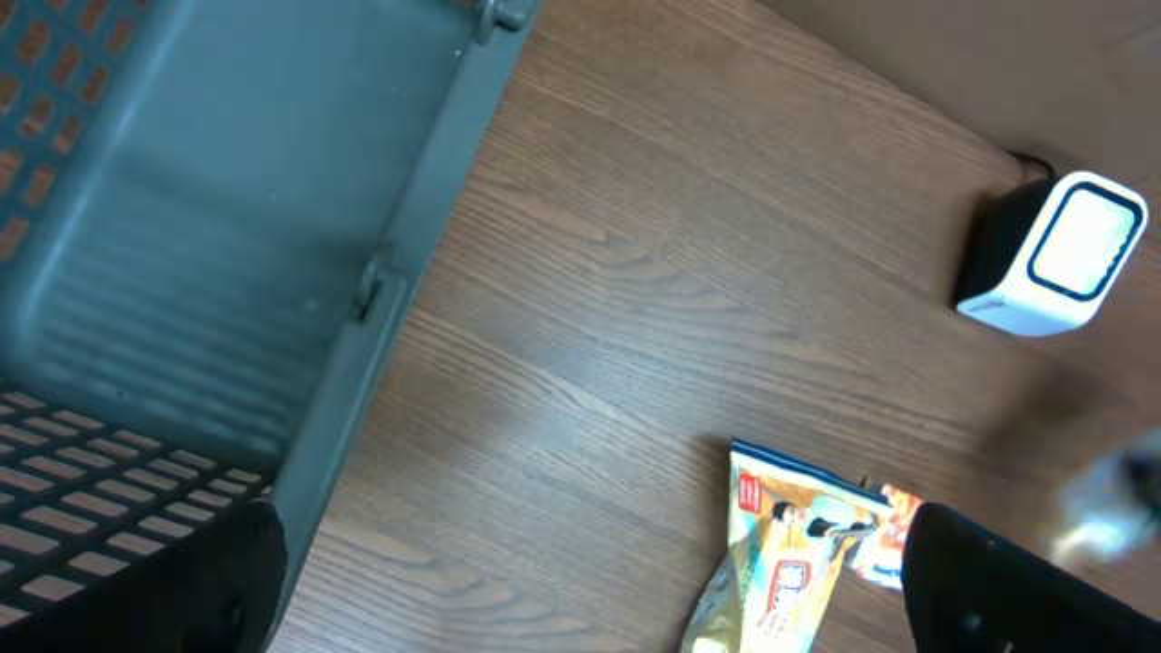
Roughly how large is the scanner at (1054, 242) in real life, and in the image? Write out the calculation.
Actual size: about 14.0 cm
Opposite edges: (1005, 329), (1093, 173)
Size in the image = sqrt((1093 - 1005)^2 + (329 - 173)^2) = 179 px
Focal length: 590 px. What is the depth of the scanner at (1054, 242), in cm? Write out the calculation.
Distance from the camera = focal length * actual size / size in the image = 590 * 14.0 / 179 = 46.1 cm
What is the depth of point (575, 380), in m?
0.47
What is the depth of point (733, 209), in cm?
50.4
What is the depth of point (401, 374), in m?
0.45
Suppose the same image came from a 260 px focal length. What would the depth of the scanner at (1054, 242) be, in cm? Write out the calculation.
Distance from the camera = focal length * actual size / size in the image = 260 * 14.0 / 179 = 20.3 cm
